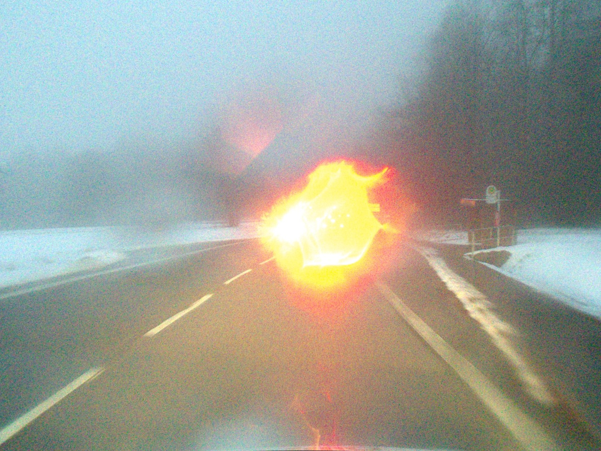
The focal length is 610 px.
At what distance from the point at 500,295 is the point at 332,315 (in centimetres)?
426

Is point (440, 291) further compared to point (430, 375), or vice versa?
point (440, 291)

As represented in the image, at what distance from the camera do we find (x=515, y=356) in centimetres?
705

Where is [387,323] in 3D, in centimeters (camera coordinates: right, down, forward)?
(134, 143, 933)

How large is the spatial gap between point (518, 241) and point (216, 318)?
25.2 m

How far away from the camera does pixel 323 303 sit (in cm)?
1118

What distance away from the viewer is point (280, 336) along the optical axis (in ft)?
26.1

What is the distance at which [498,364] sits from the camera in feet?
21.9

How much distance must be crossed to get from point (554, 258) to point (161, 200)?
20739 mm

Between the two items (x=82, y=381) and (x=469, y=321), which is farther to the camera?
(x=469, y=321)

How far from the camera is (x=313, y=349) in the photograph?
7238mm

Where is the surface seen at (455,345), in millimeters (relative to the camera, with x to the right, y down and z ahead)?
(1969, 1455, 7686)

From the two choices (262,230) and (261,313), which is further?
(262,230)

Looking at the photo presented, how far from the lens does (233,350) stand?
6936 millimetres

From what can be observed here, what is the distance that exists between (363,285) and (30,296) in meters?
7.21

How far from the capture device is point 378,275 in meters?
17.6

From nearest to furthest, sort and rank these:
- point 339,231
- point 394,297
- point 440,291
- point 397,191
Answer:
point 394,297
point 440,291
point 339,231
point 397,191

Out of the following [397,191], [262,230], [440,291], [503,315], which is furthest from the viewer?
[397,191]

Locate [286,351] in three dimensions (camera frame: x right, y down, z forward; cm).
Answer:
(-16, 138, 700)

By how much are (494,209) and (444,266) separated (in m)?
11.9

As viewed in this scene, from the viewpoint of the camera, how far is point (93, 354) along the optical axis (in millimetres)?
6663

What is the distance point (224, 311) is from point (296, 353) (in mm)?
3139

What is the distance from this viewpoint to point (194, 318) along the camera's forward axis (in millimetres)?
8944
